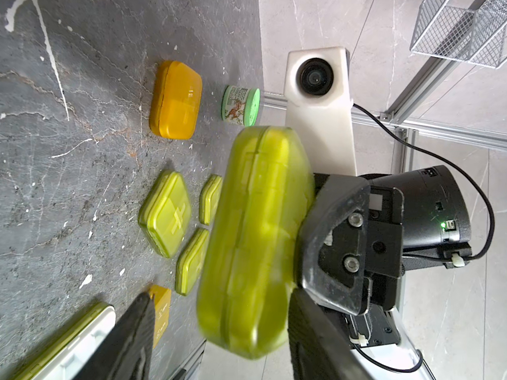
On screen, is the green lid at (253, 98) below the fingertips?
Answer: No.
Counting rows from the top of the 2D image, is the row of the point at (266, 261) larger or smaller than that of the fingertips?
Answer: Smaller.
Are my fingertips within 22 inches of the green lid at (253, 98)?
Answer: Yes.
